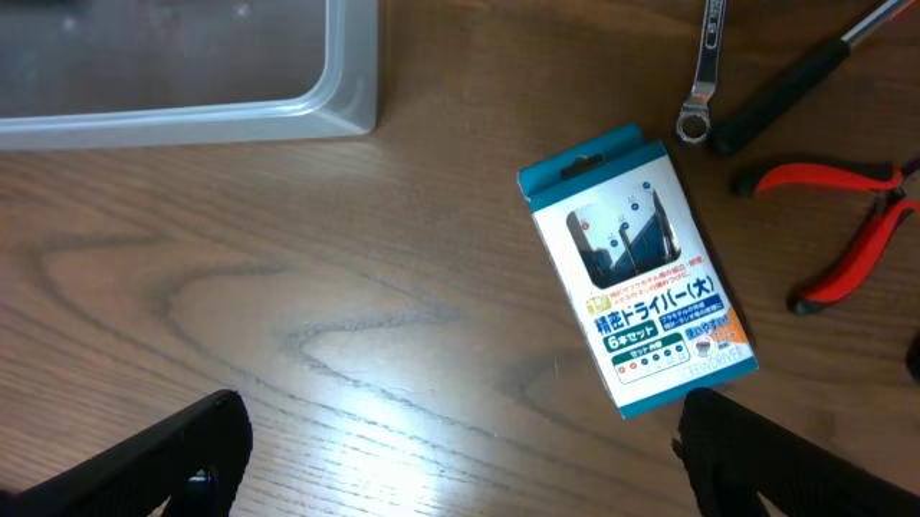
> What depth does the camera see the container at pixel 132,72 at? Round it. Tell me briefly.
I'd estimate 30 centimetres.
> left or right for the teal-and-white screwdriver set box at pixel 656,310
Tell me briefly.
Right for the teal-and-white screwdriver set box.
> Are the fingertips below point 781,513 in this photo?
No.
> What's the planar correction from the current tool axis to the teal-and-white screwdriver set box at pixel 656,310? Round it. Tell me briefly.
You'd move 10 centimetres to the right and 6 centimetres down.
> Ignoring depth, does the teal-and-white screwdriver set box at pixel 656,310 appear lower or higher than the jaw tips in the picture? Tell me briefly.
In the picture, the teal-and-white screwdriver set box at pixel 656,310 appears higher than the jaw tips.
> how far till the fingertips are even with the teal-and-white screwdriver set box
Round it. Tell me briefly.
Roughly 14 centimetres.
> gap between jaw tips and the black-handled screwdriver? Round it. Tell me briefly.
I'd put it at 24 centimetres.
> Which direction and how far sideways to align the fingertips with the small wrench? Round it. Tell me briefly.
That's 13 centimetres to the right.
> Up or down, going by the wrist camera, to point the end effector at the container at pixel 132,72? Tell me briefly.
In the picture, up.
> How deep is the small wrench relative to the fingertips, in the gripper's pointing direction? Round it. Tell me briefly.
20 centimetres or so.
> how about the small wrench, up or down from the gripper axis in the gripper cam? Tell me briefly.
Shift up, then it points at the small wrench.
